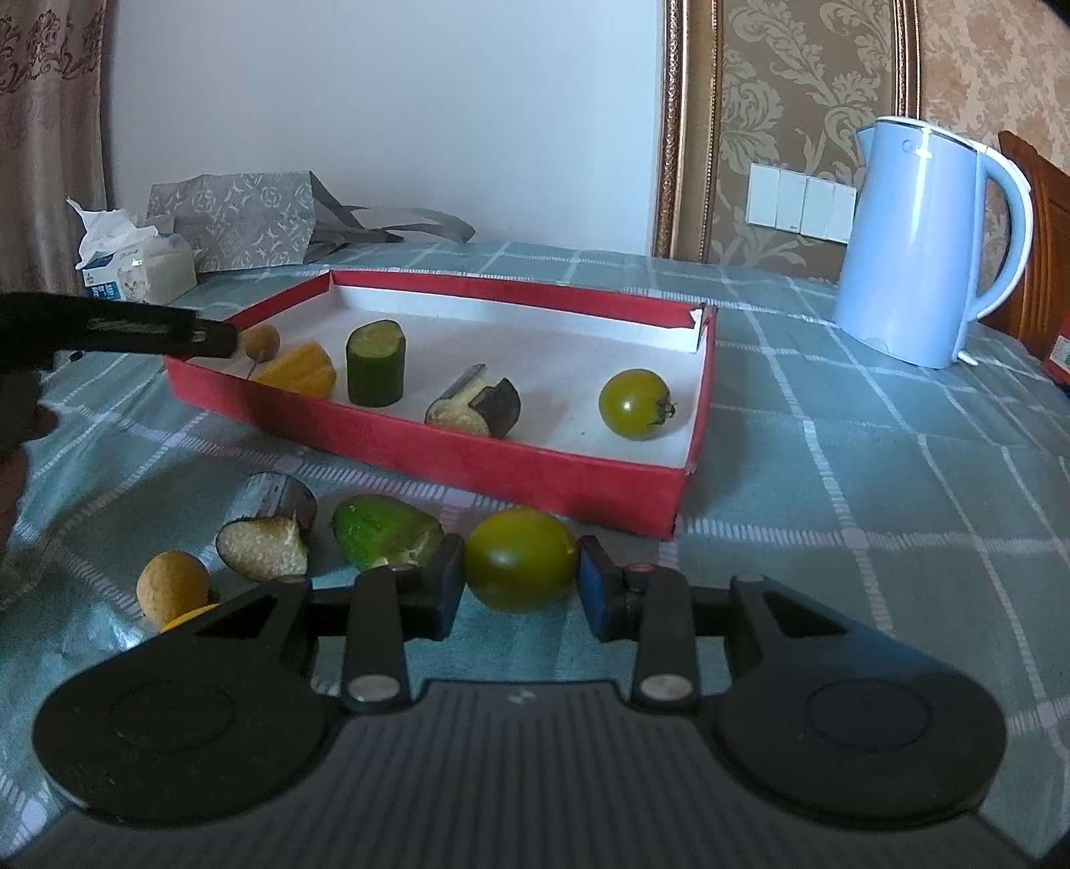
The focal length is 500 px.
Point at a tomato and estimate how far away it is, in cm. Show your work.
Position in the image: (521, 556)
Edge pixels: (520, 507), (520, 611)
Size in pixels = 611 - 507 = 104 px
Actual size ≈ 2.9 cm
Distance = focal length · actual size / size in pixels = 500 · 2.9 / 104 = 13.9 cm
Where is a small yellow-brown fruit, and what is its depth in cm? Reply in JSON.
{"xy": [172, 583], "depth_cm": 13.4}
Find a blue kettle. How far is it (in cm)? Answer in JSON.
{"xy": [908, 300], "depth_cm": 34.8}
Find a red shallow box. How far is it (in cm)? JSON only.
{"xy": [559, 342], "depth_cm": 33.9}
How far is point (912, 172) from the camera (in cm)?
30.7
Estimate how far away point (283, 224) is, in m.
0.524
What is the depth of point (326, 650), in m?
0.133
